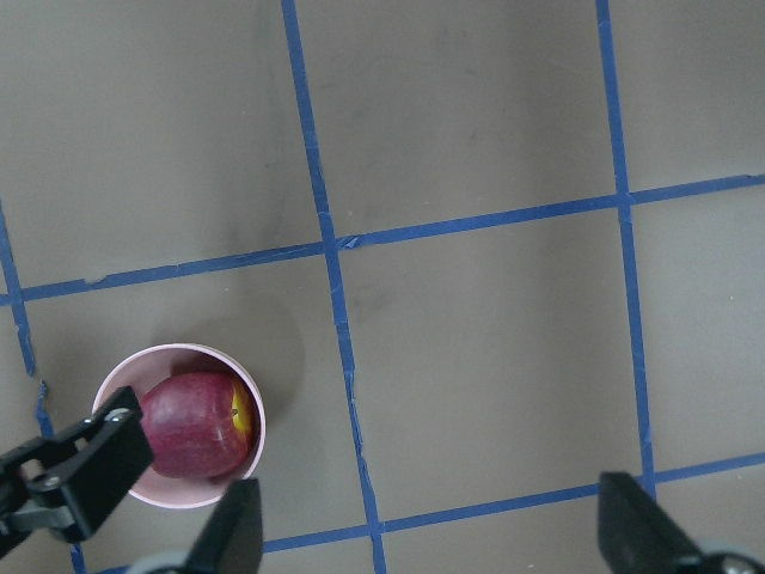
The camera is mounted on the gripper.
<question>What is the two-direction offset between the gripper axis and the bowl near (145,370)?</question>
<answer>left: 7.5 inches, then down: 1.1 inches</answer>
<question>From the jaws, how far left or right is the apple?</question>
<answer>left: 5.5 inches</answer>
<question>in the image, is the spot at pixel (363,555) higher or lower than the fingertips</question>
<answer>lower</answer>
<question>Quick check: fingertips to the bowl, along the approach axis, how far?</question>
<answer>9.6 inches</answer>
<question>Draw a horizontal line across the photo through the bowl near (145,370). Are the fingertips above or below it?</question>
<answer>below</answer>
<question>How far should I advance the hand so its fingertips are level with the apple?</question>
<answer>8.2 inches</answer>
